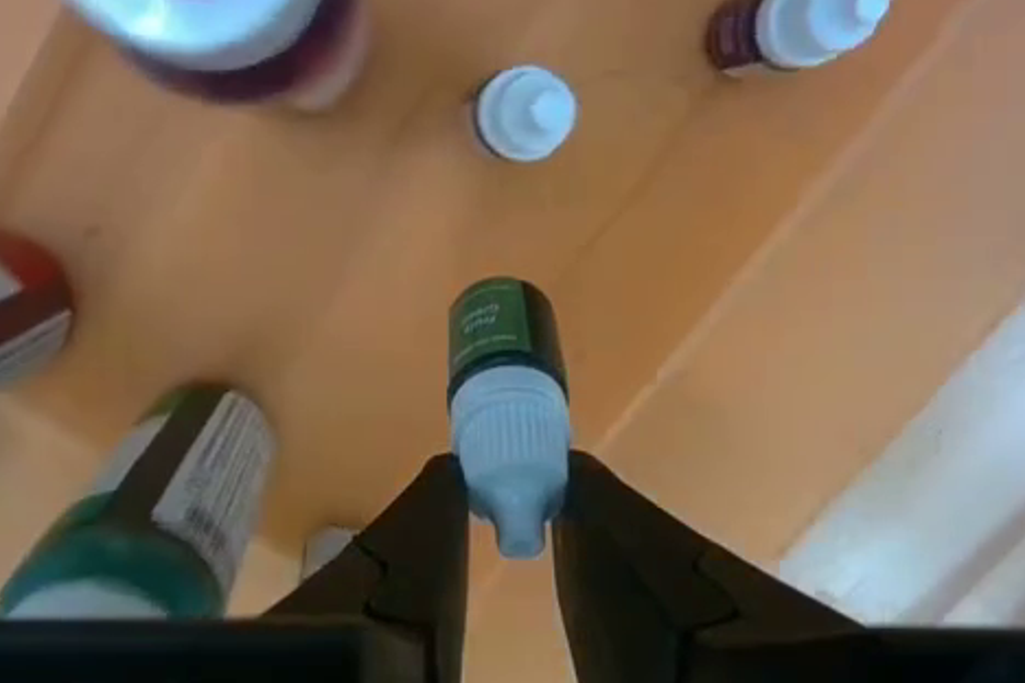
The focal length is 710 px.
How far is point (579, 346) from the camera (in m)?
0.191
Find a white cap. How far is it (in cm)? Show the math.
Pixel: (526, 106)
Edges: (476, 113), (574, 113)
Apparent size = 574 - 476 = 98 px
Actual size ~ 1.9 cm
Depth = focal length * actual size / apparent size = 710 * 1.9 / 98 = 13.8 cm
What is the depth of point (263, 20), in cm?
7.7
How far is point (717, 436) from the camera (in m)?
0.204
